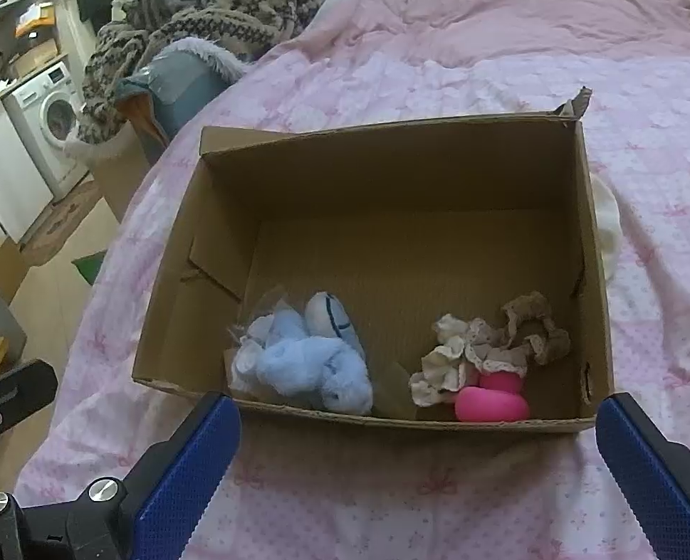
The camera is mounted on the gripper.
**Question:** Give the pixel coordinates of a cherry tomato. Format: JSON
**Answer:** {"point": null}

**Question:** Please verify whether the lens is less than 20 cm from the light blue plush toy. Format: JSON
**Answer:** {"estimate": false}

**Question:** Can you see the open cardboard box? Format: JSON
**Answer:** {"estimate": true}

